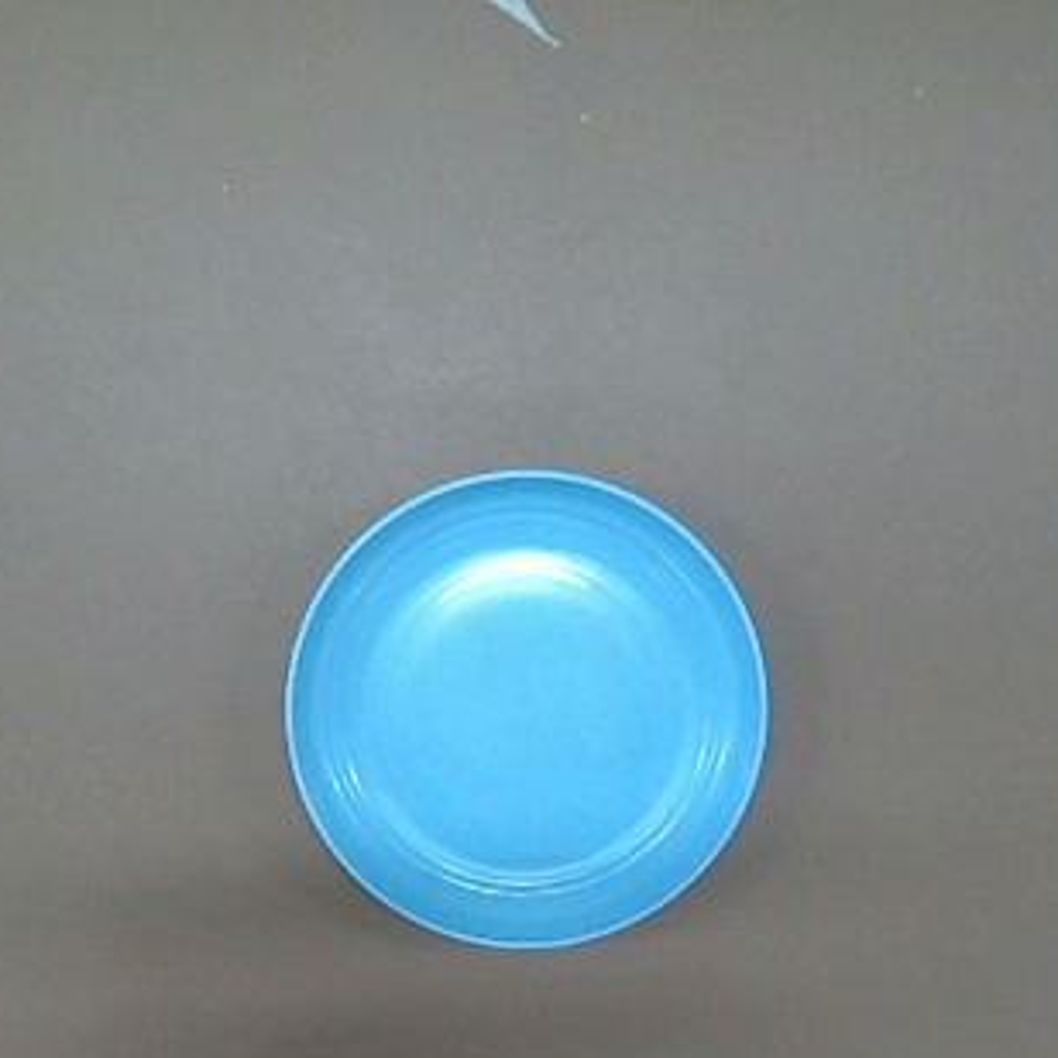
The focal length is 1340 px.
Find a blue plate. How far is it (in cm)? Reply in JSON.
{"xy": [523, 705], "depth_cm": 56.5}
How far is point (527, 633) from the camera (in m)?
0.562
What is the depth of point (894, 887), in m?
0.582
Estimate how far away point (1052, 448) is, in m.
0.560
